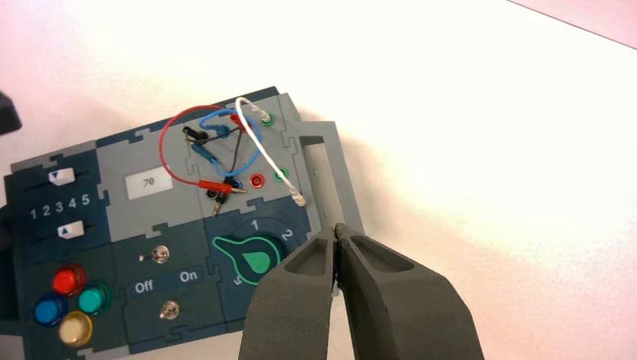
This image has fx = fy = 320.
Q: Depth comparison between the surface at (377, 176) and the surface at (367, 258): which is farther?
A: surface at (377, 176)
Q: Of the surface at (456, 307) and the surface at (387, 118), which is a longer way from the camera?
A: surface at (387, 118)
Q: Could you check if the surface at (172, 71) is closer to the camera than 300mm?
A: no
